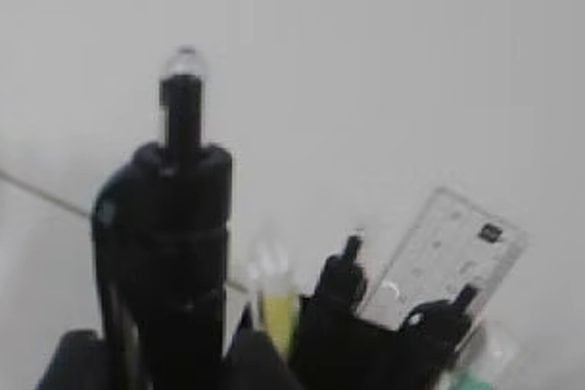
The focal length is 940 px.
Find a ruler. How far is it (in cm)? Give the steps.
Pixel: (457, 246)
Edges: (401, 246), (486, 301)
Size in the image = √((486 - 401)² + (301 - 246)²) = 101 px
Real size ≈ 2.8 cm
Depth = focal length × real size / size in the image = 940 × 2.8 / 101 = 26.1 cm
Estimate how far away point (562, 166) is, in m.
0.457
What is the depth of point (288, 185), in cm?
43.9
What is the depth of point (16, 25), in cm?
48.8
